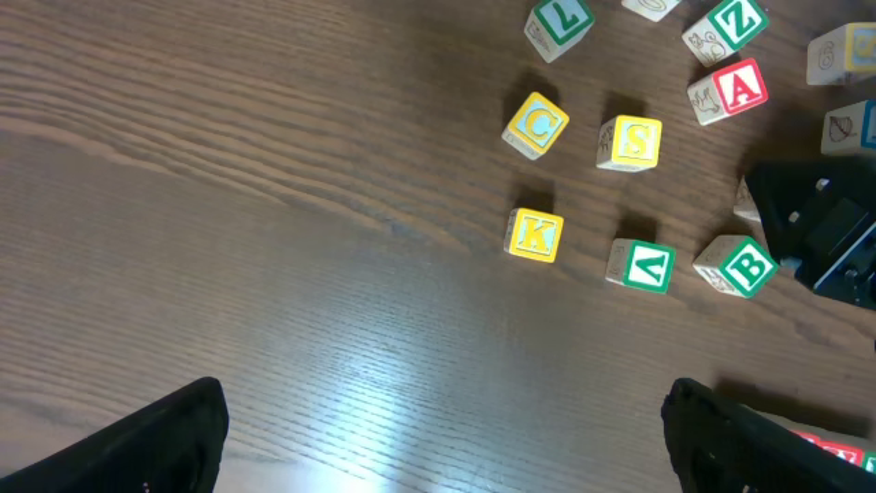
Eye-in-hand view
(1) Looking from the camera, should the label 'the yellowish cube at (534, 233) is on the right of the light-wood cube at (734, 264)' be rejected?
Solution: yes
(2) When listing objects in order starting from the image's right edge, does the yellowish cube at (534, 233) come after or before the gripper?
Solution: before
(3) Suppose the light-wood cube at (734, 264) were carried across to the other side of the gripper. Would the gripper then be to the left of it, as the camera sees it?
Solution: no
